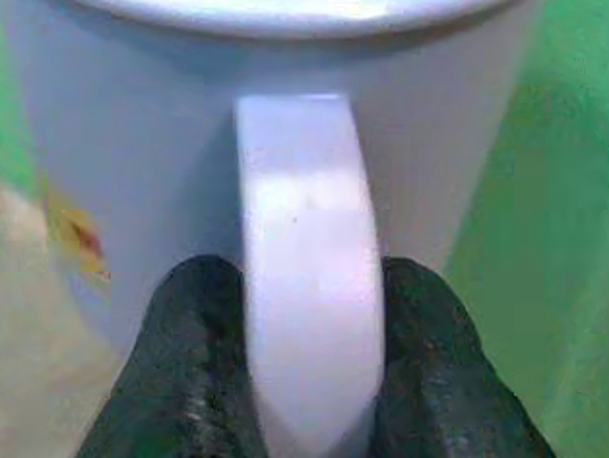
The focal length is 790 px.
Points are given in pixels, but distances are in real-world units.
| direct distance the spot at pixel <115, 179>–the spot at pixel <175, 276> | 2 centimeters |
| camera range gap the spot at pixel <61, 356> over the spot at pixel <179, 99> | 19 centimeters |
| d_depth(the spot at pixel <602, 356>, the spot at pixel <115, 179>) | 9 centimeters |
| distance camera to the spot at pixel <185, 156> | 9 centimeters |
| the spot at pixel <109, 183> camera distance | 10 centimeters |
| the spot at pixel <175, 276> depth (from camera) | 8 centimeters |
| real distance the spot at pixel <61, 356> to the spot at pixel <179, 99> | 21 centimeters |
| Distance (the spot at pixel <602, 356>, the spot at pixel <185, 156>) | 13 centimeters |
